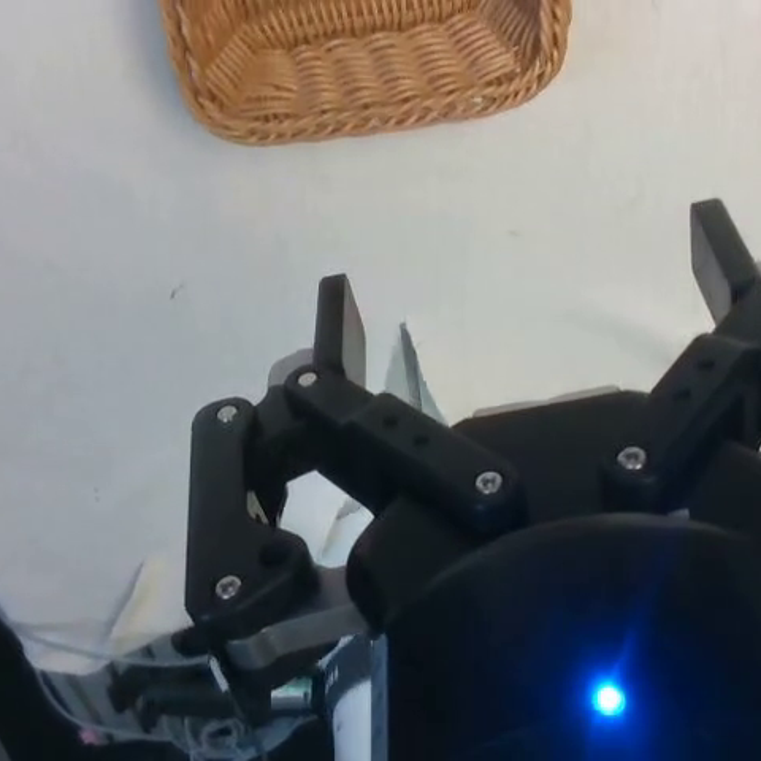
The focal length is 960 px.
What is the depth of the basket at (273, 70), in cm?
47.4
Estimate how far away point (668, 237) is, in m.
0.651
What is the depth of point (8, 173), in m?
0.567
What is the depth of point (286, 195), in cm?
59.7
